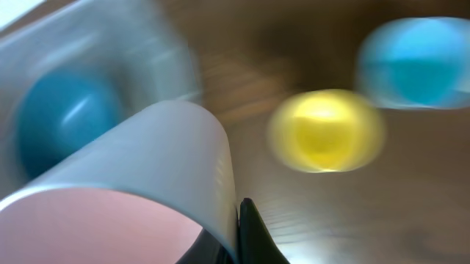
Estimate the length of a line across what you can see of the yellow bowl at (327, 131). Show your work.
Actual span ~ 13.4 cm
Opposite edges: (268, 132), (383, 128)
Apparent span = sqrt((383 - 268)**2 + (132 - 128)**2) = 115 px
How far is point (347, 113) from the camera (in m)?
0.222
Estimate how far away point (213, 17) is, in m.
0.341
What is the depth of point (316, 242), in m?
0.288
